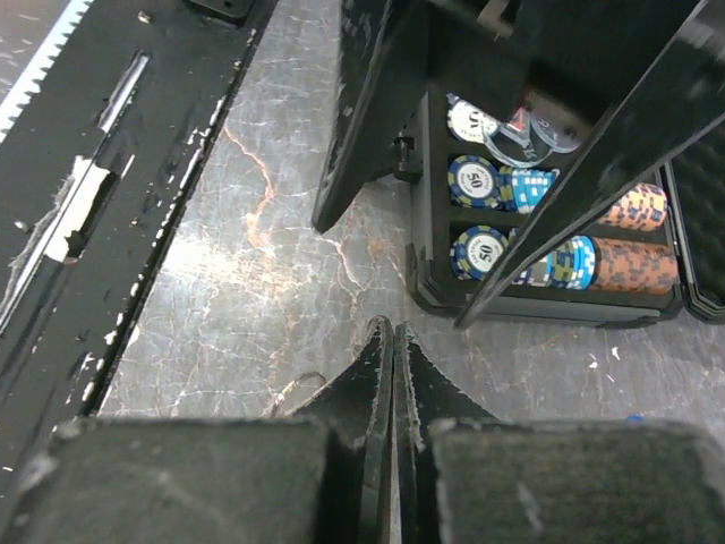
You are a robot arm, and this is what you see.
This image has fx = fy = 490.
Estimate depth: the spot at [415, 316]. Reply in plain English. Depth: 36.0 centimeters.
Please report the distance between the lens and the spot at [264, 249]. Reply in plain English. Looks like 35.3 centimeters.
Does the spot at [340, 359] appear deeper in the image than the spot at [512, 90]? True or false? true
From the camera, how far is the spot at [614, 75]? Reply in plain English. Maybe 13.6 centimeters.
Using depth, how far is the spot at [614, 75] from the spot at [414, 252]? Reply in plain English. Around 21.2 centimeters.
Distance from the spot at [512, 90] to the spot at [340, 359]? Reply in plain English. ~22.0 centimeters
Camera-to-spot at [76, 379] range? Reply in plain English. Depth: 30.5 centimeters.
